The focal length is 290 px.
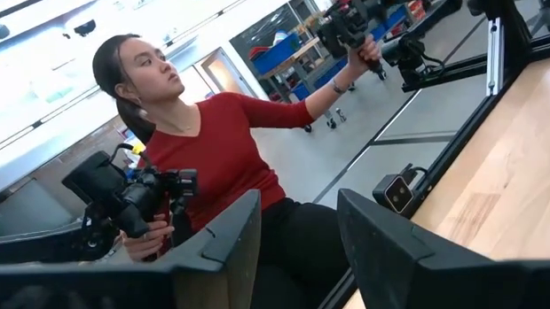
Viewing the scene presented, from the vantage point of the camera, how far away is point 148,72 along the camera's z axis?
66.1 centimetres

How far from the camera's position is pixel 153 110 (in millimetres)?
687

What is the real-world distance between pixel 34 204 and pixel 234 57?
3.017m

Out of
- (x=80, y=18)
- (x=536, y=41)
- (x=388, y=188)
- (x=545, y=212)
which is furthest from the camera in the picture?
(x=80, y=18)

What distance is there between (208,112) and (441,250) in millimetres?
740

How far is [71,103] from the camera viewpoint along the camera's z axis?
3389 mm

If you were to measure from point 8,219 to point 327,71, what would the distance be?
394.3 centimetres

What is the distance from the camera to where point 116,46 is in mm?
647

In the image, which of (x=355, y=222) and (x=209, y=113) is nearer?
(x=355, y=222)

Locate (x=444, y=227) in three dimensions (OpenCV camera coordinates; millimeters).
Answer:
(216, 92, 363)

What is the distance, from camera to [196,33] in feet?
13.067

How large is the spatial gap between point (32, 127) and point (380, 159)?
3686 mm

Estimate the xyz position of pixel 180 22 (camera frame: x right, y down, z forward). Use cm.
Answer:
(-127.9, -178.9, 389.9)

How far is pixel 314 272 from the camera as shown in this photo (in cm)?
64.5

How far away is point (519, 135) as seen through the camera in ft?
1.381

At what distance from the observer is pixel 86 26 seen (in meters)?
3.381

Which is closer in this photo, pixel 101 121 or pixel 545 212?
pixel 545 212

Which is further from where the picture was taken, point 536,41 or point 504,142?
point 536,41

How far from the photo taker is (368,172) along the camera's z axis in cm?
208.3

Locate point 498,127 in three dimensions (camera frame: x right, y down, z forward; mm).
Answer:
(364, -43, 464)

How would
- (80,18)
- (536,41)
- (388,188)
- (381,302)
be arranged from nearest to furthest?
(381,302), (388,188), (536,41), (80,18)

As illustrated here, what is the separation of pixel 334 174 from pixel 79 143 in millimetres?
3070

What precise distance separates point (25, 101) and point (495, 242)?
4.208 metres
